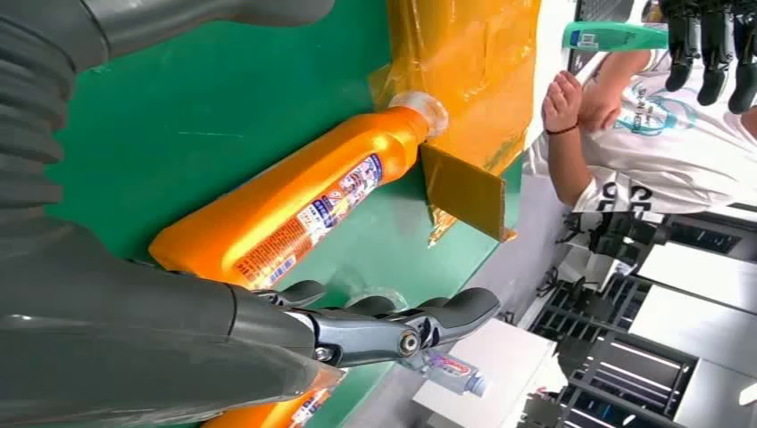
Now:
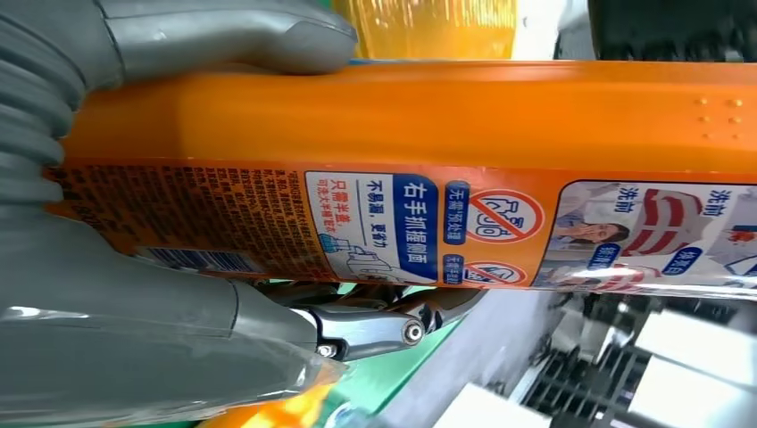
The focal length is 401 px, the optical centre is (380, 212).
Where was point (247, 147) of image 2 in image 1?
moved
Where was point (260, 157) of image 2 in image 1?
moved
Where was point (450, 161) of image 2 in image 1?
moved
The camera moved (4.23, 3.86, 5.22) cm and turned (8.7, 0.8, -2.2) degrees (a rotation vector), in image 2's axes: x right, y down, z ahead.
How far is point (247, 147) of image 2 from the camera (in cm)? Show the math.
In image 1: it moved, so can't triangulate
Estimated depth ≈ 10.0 cm
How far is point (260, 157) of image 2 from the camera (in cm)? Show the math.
In image 1: it moved, so can't triangulate
Estimated depth ≈ 10.1 cm
